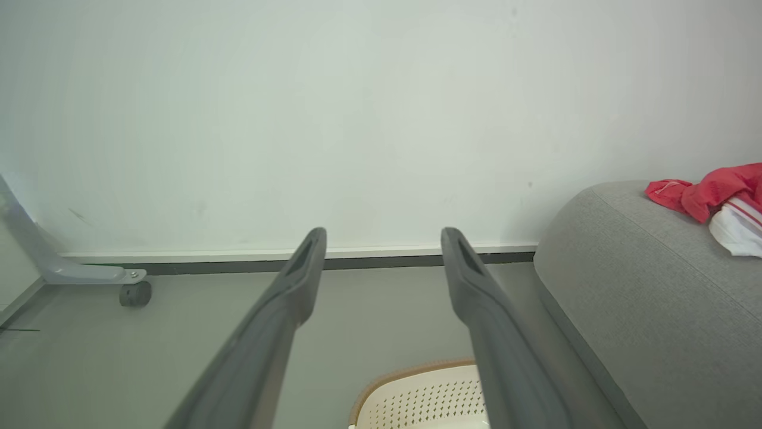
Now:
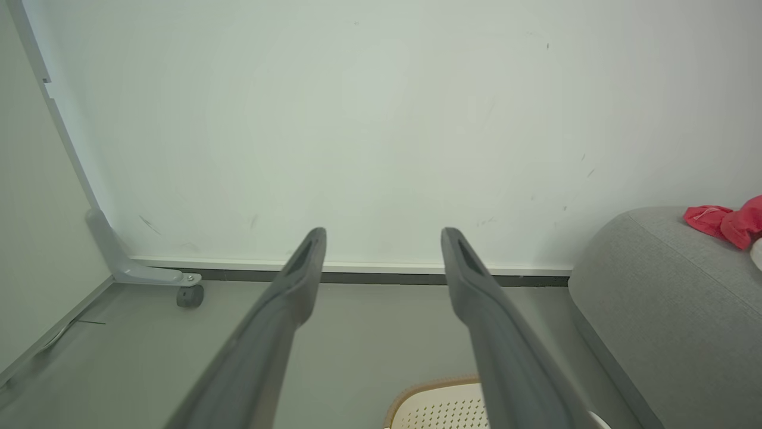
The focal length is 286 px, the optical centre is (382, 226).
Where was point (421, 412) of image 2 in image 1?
[389, 402]
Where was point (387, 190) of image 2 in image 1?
[348, 170]
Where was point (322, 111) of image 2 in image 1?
[270, 82]
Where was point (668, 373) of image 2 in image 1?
[630, 346]
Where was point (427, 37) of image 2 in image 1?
out of view
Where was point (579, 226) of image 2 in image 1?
[544, 202]
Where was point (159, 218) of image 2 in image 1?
[90, 209]
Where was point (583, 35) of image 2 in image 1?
[550, 0]
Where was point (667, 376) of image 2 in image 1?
[629, 349]
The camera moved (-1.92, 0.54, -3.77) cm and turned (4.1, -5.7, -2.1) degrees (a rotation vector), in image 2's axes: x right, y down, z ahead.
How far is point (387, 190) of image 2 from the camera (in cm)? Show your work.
Match in image 1: (348, 170)
Lens distortion: small
With the camera's turn undone = (348, 170) rotated by (-4.1, 5.7, 2.1) degrees = (379, 191)
Shift in x = 379 - 387 = -8 px, too small to triangulate
Depth ≈ 66.5 cm
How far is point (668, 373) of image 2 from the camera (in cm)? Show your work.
Match in image 1: (630, 346)
Lens distortion: too large to triangulate
Depth ≈ 41.4 cm
